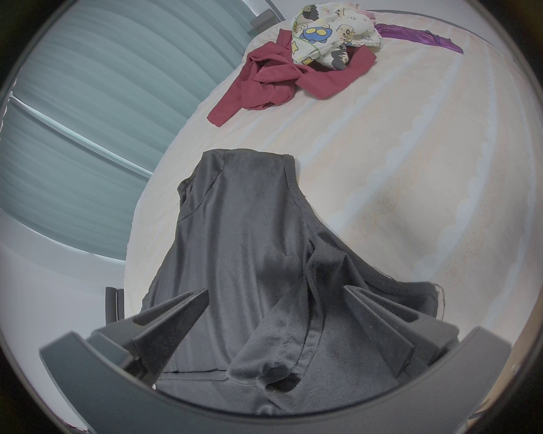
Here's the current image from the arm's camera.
distance from camera to the point at (x=200, y=115):
62.9cm
nearest pick (the point at (x=229, y=186), the point at (x=147, y=299)):
The point at (x=229, y=186)
farther target (the point at (x=295, y=164), the point at (x=193, y=223)):
The point at (x=193, y=223)
